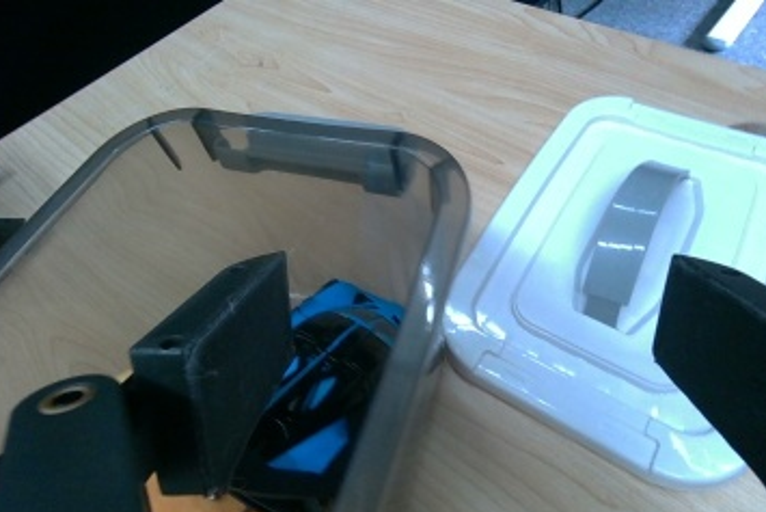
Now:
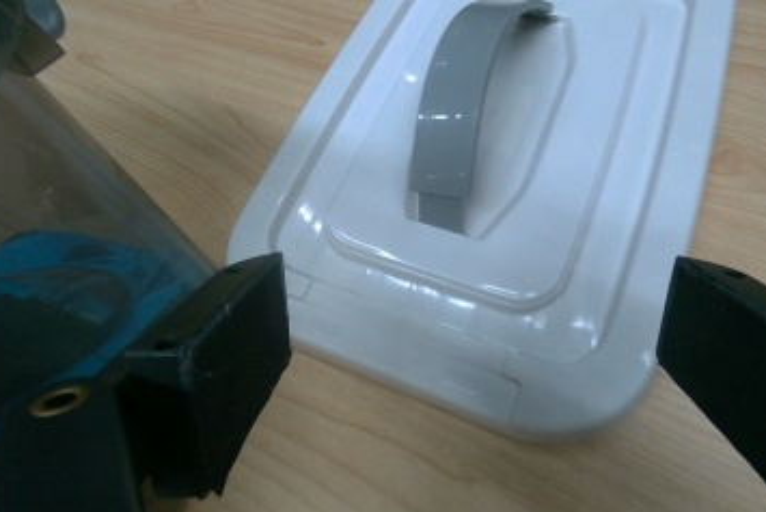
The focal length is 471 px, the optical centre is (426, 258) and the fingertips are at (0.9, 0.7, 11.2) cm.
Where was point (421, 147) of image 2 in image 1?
[597, 264]
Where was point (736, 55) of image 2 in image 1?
out of view
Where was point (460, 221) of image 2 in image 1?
[615, 319]
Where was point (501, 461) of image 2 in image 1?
[637, 496]
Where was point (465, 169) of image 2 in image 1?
[629, 284]
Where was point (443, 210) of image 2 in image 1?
[604, 310]
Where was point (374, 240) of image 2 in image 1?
[549, 322]
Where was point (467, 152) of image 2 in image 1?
[632, 273]
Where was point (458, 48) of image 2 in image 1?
[632, 197]
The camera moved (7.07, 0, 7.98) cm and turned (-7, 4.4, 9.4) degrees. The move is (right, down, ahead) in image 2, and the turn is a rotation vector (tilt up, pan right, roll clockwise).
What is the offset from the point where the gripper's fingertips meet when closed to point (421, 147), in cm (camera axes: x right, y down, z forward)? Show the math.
Match in image 1: (597, 264)
Lens distortion: small
With the camera's turn undone = (597, 264) rotated by (7, -4.4, -9.4) degrees = (553, 182)
Parallax in x = 553 − 421 = 132 px
Pixels from centre = 553 − 426 = 127 px
Depth = (focal length × move right − pixels from centre × move ahead) / parallax = (471 × 7.07 − 127 × 7.98) / 132 = (3329.97 − 1013.46) / 132 = 2316.51 / 132 = 17.5 cm
Right of the camera = (x − centre x) × depth / focal length = (421 − 426) × 17.5 / 471 = -0.2 cm
Down from the camera = (y − centre y) × depth / focal length = (147 − 258) × 17.5 / 471 = -4.1 cm
Offset = (right, down, depth) − fingertips = (-0.2, -4.1, 17.5) − (0.9, 0.7, 11.2) = (-1.1, -4.8, 6.3) cm
Between the fingers? no
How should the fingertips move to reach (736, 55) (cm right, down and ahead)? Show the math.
Match in image 1: out of view, so can't triangulate
Estimated depth ≈ 21.1 cm
Right of the camera ≈ 14.1 cm
Down from the camera ≈ -9.2 cm
Offset = (right, down, depth) − fingertips = (14.1, -9.2, 21.1) − (0.9, 0.7, 11.2) = (13.2, -9.9, 9.9) cm
Between the fingers? no
